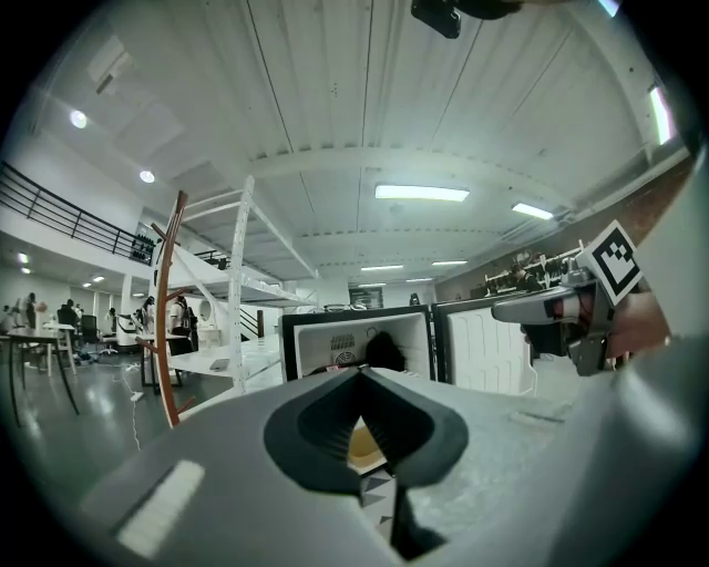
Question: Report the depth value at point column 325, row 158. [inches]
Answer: ~57.6 in.

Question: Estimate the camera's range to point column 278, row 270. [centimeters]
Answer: ~204.2 cm.

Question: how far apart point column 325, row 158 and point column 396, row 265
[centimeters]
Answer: ~380.3 cm.

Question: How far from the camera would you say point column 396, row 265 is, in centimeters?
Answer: ~487.5 cm.

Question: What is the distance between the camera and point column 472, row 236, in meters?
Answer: ~3.647 m.

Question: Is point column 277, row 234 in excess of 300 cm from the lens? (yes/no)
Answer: No.

